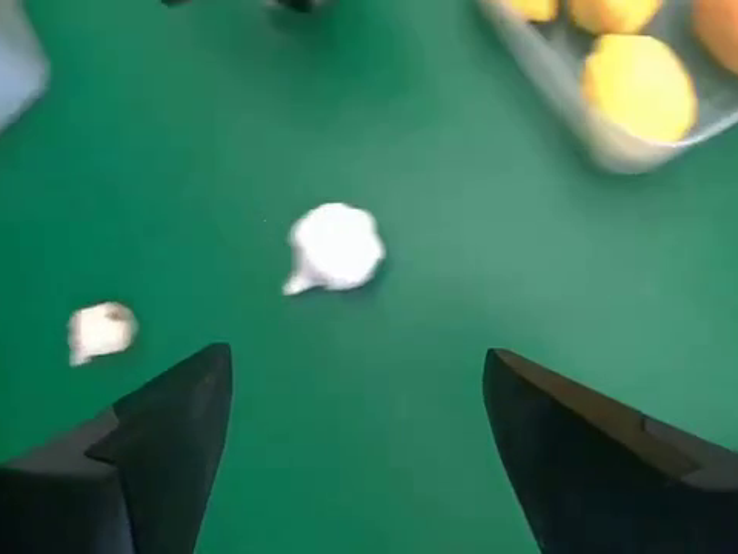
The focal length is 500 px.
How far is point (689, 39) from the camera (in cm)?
28.8
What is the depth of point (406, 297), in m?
0.33
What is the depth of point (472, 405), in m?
0.31
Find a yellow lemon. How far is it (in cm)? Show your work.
Pixel: (638, 85)
Endpoints: (592, 53), (695, 118)
Size in the image = sqrt((695 - 592)**2 + (118 - 53)**2) = 122 px
Real size ~ 6.2 cm
Depth = focal length * real size / size in the image = 500 * 6.2 / 122 = 25.4 cm
